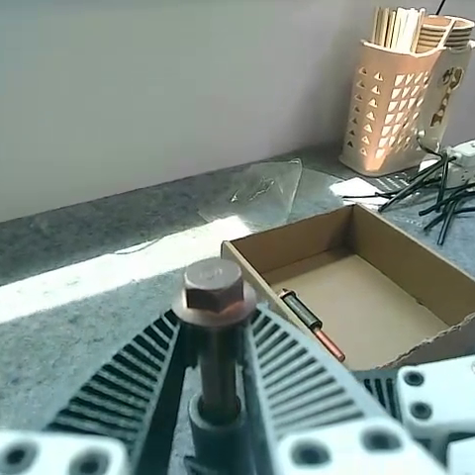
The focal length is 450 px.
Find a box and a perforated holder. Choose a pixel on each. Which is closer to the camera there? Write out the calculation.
Box: pixel (396, 306), depth: about 38.4 cm
Perforated holder: pixel (391, 78), depth: about 52.5 cm
Depths: 38.4 < 52.5
Closer: box
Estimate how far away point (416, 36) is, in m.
0.544
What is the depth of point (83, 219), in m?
0.478
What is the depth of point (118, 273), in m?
0.405
